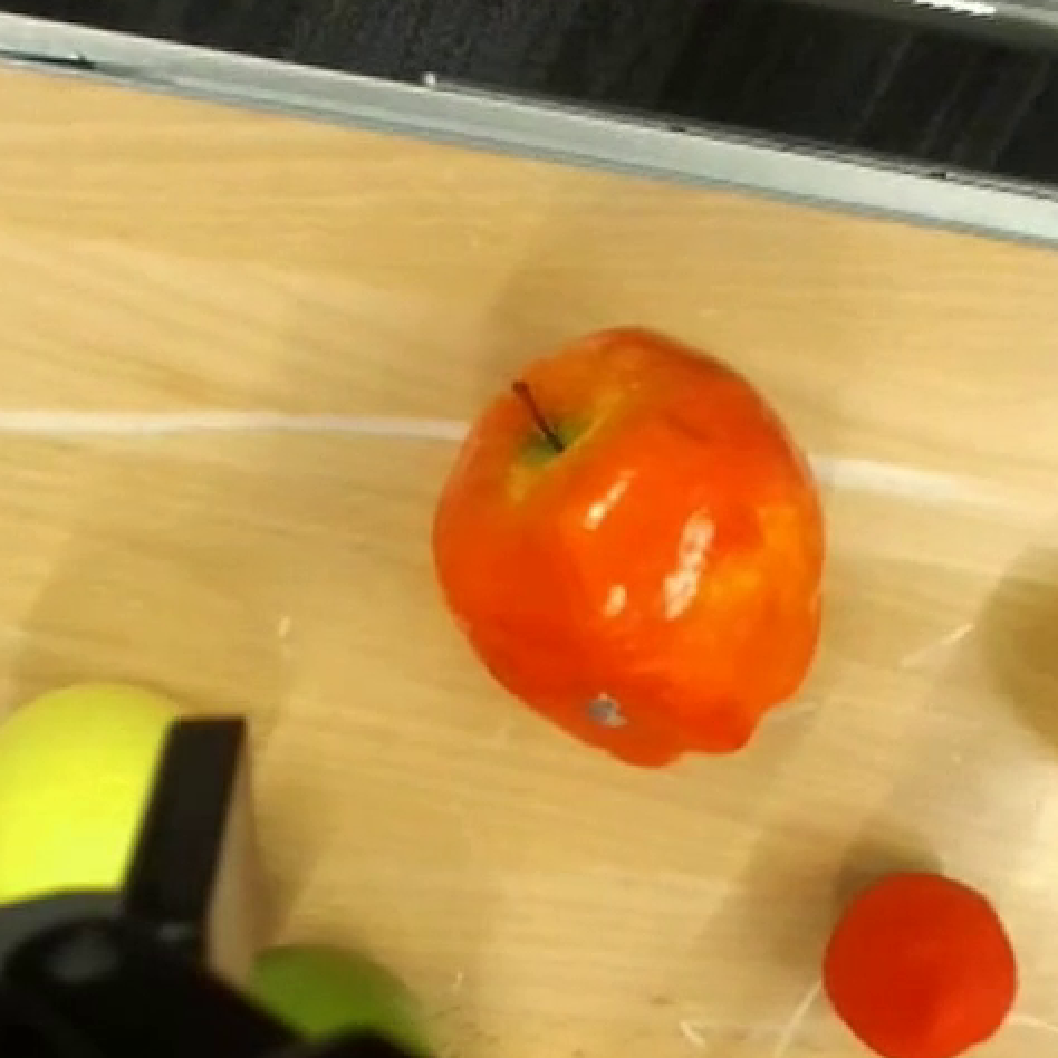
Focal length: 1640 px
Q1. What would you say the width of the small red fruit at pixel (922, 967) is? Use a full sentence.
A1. Side to side, the width of the small red fruit at pixel (922, 967) is about 4.4 cm.

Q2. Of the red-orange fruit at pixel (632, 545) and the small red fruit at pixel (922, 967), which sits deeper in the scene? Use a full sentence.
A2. Of the red-orange fruit at pixel (632, 545) and the small red fruit at pixel (922, 967), the more distant from the viewpoint is the small red fruit.

